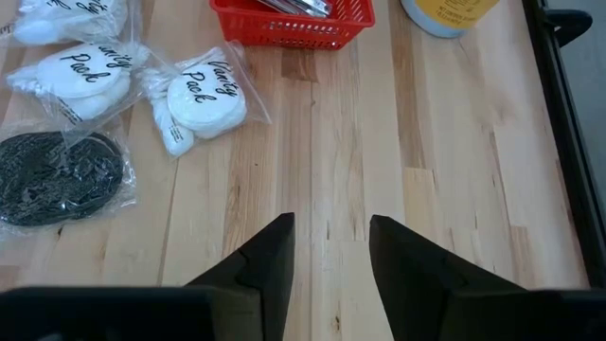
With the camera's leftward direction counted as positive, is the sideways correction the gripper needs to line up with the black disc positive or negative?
positive

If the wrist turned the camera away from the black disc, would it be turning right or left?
right

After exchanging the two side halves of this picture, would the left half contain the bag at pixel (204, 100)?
no

